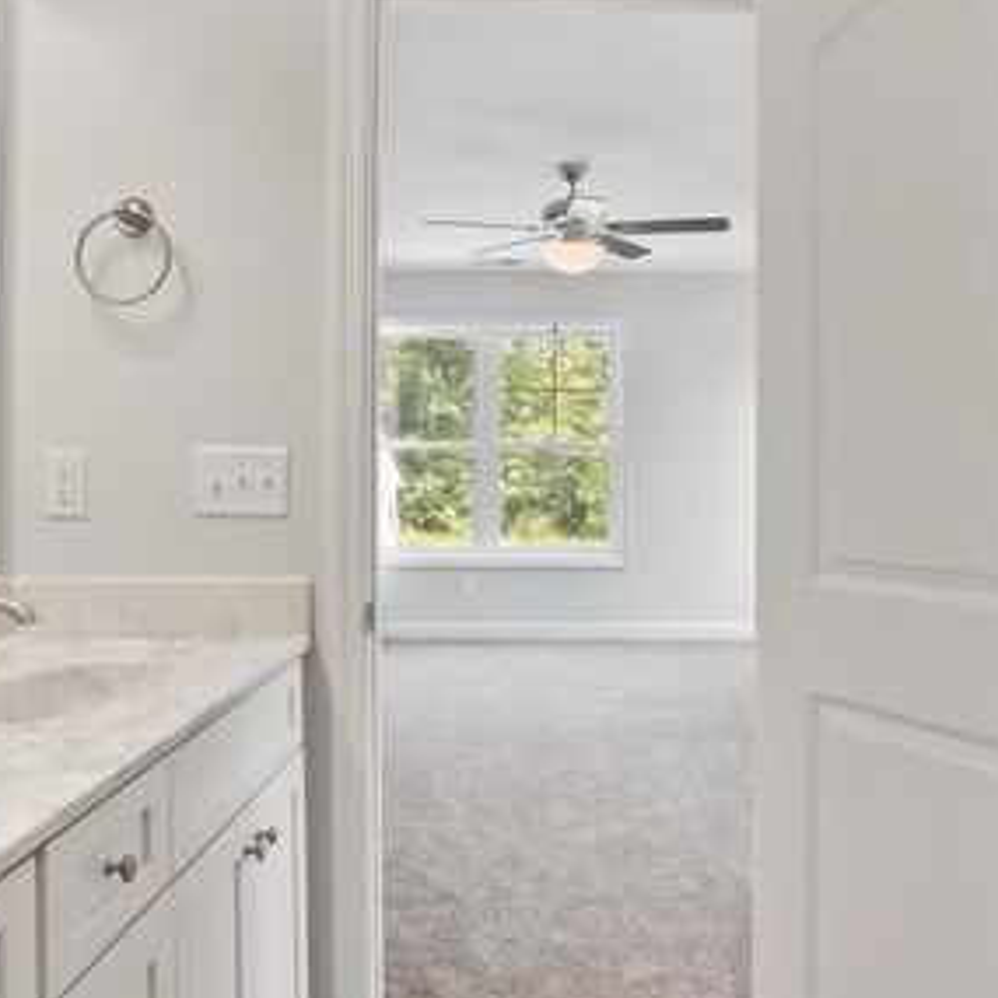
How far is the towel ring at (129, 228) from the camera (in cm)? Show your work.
Opposite edges: (125, 197), (125, 308)
Physical size ≈ 20.8 cm
Apparent size = 308 - 197 = 111 px
Focal length ≈ 980 px
Depth = focal length · physical size / apparent size = 980 · 20.8 / 111 = 183.6 cm
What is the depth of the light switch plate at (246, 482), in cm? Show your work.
Opposite edges: (192, 482), (289, 482)
Physical size ≈ 18.3 cm
Apparent size = 289 - 192 = 97 px
Depth = focal length · physical size / apparent size = 980 · 18.3 / 97 = 184.9 cm
